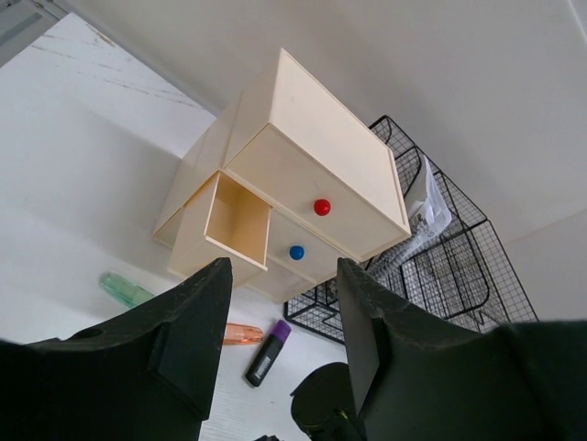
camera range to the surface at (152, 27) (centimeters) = 60.6
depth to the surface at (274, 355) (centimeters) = 49.6
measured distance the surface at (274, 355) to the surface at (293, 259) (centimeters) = 14.0
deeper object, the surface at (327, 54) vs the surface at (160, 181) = surface at (327, 54)
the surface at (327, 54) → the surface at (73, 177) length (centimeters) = 45.4
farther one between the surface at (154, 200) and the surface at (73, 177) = surface at (154, 200)
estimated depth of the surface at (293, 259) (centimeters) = 46.8
